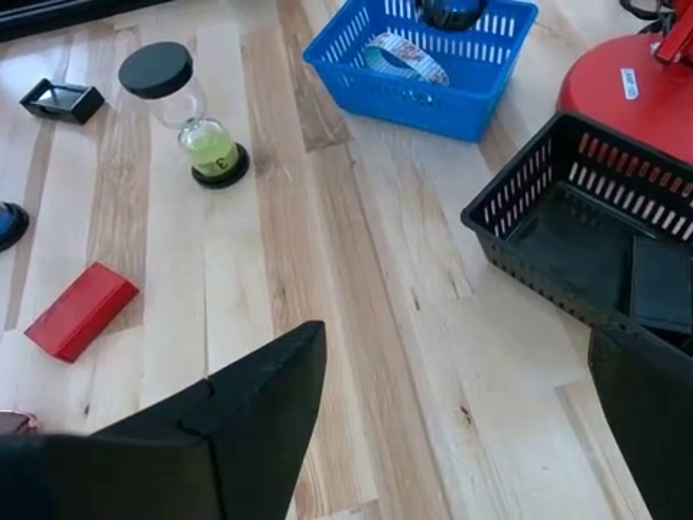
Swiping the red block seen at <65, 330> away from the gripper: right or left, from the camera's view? Left.
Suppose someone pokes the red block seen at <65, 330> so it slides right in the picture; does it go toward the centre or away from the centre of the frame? Toward the centre.
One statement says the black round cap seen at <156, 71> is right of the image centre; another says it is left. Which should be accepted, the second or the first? The second.
